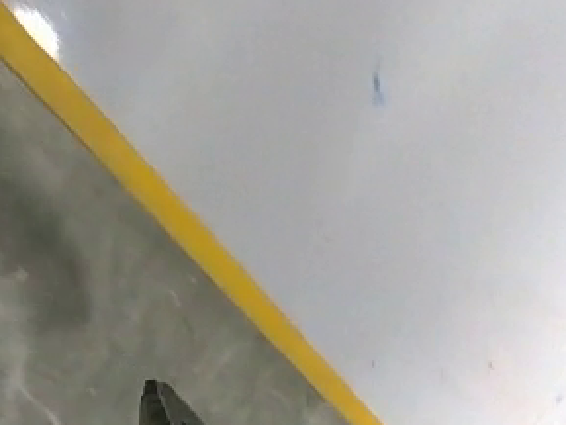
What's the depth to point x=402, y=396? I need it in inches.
Approximately 8.7 in
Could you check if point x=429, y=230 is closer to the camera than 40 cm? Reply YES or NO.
YES
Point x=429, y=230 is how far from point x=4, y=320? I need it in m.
Approximately 0.094 m
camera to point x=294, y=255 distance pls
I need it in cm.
Approximately 17.6 cm
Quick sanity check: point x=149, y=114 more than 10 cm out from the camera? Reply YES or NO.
YES
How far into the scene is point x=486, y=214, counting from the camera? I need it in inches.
Approximately 7.9 in
